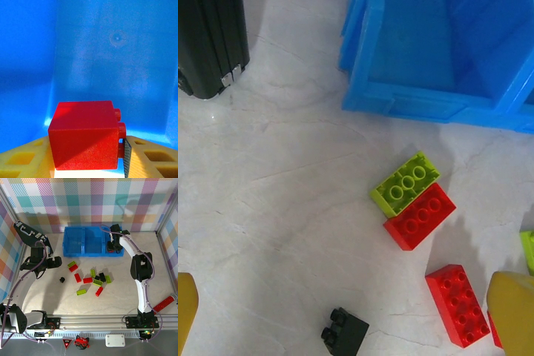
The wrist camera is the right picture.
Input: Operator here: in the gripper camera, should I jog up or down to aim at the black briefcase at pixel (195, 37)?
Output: Up.
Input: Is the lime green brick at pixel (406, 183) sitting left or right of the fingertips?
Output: Right.
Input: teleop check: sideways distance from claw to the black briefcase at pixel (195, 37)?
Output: Left: 3.6 in.
